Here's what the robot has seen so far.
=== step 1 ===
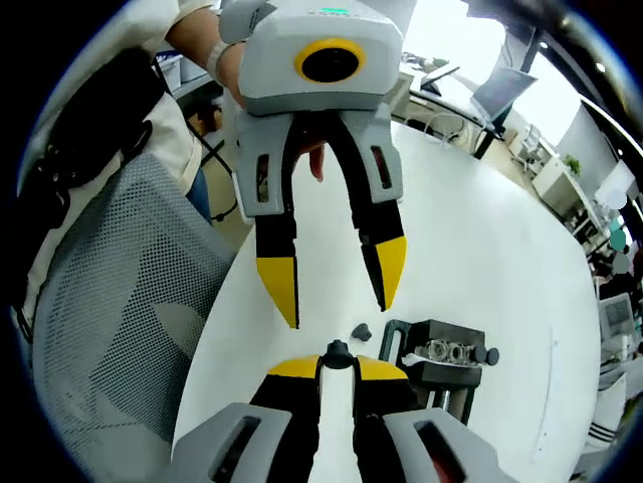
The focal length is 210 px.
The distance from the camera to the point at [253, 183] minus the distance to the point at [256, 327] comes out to -9.4 cm.
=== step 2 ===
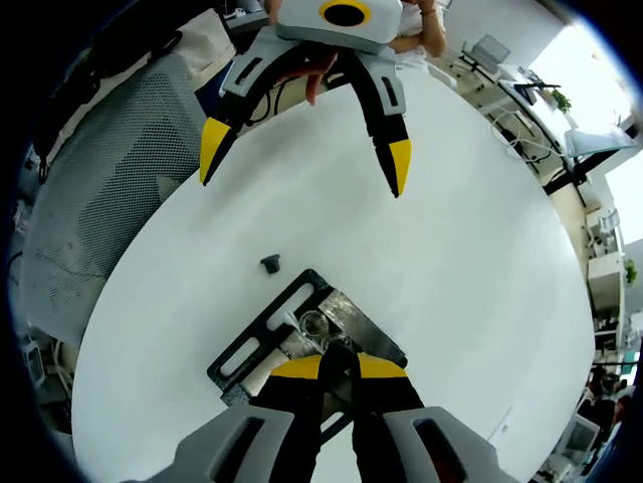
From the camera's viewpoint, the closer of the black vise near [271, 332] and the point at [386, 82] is the point at [386, 82].
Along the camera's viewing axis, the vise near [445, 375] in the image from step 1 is 15.5 cm out.
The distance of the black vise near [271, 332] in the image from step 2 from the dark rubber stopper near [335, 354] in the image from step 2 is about 8.0 cm.
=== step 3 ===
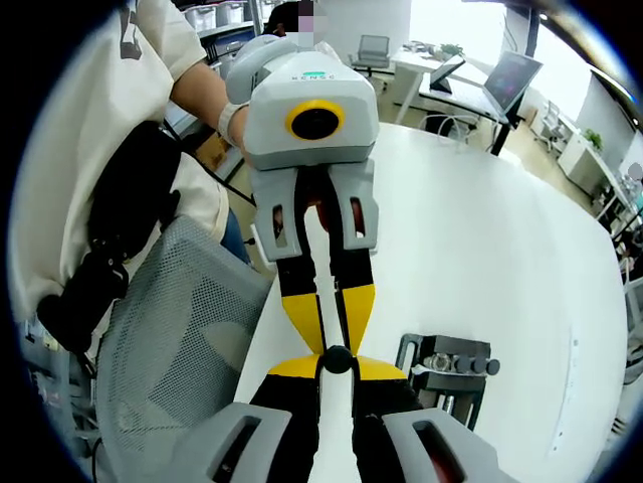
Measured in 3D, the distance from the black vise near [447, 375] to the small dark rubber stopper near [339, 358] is 15.0 cm.
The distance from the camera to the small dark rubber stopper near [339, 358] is 11.8 cm.
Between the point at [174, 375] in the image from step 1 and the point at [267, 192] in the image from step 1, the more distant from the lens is the point at [174, 375] in the image from step 1.
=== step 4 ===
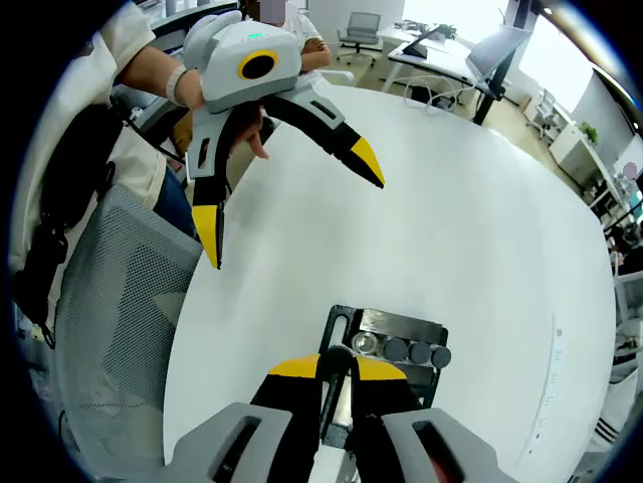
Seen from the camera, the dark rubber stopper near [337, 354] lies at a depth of 12.0 cm.
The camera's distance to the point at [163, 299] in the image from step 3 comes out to 17.6 cm.
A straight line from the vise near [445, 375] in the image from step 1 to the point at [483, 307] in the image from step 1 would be 14.6 cm long.
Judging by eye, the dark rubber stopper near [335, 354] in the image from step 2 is 12.4 cm from the camera.
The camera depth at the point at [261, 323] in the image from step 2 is 17.9 cm.
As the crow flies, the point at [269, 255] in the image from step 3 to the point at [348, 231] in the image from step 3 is 5.1 cm.
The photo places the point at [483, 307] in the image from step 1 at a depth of 24.2 cm.
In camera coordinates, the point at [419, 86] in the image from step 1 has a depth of 45.4 cm.
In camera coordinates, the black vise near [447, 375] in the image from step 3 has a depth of 17.9 cm.
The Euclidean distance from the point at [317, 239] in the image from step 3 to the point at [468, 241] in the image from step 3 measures 24.8 cm.
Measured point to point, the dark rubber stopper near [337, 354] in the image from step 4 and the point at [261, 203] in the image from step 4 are 22.4 cm apart.
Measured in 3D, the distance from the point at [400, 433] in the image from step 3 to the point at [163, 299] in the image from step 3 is 24.4 cm.
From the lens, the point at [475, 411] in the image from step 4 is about 16.7 cm away.
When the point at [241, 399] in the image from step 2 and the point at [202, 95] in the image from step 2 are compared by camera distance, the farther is the point at [202, 95] in the image from step 2.
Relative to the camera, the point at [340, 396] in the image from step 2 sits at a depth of 14.3 cm.
